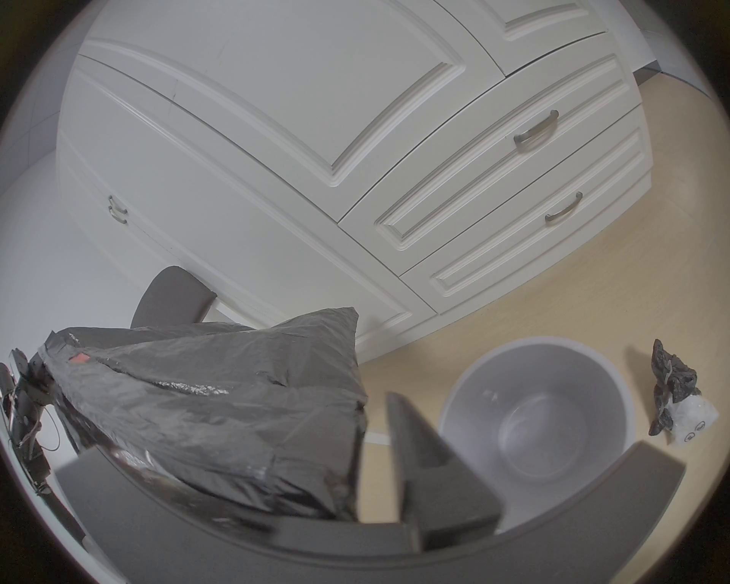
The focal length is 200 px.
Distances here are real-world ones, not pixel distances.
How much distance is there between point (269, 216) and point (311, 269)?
0.497ft

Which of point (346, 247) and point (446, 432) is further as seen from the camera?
point (346, 247)

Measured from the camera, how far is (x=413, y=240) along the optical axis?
0.38 m

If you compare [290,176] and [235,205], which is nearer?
[290,176]

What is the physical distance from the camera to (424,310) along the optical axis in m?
0.53

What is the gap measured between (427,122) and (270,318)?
0.64 metres

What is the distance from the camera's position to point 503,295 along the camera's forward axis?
479 millimetres

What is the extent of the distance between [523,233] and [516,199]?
0.273ft

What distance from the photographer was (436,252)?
398mm

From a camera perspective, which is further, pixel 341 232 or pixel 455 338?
pixel 455 338

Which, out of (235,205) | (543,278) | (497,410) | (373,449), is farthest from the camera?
(373,449)

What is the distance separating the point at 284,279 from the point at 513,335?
23.23 inches

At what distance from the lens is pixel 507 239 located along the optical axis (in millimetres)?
356

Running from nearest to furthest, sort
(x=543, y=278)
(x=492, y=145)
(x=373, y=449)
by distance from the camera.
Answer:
(x=492, y=145) < (x=543, y=278) < (x=373, y=449)

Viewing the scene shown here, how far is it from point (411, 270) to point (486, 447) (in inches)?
15.10

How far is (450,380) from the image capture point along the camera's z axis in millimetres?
474

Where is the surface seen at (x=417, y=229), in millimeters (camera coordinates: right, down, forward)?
(103, -123, 367)

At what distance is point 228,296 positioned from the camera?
0.54 m

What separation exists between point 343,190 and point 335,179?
2.5cm

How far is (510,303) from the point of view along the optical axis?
1.486ft

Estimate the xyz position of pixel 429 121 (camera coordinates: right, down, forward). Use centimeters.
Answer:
(10.0, -26.2, 23.5)

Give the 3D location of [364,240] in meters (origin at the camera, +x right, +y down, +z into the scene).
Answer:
(0.001, -0.105, 0.391)

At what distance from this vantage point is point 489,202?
12.18 inches
